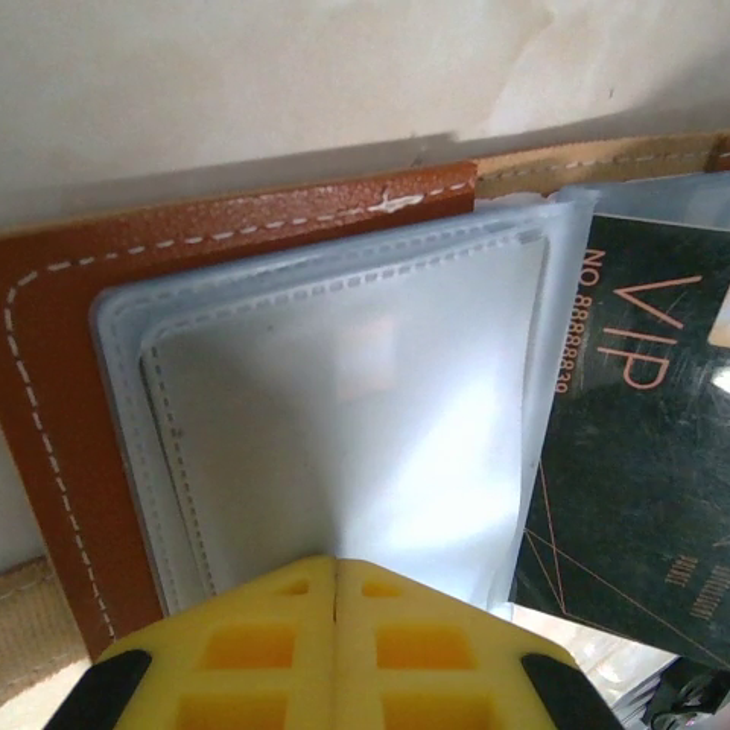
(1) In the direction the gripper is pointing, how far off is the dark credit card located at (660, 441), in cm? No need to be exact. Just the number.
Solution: 1
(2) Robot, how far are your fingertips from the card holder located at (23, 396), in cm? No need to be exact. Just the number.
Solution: 6
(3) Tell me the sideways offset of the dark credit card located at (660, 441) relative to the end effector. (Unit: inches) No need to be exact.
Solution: 2 to the right
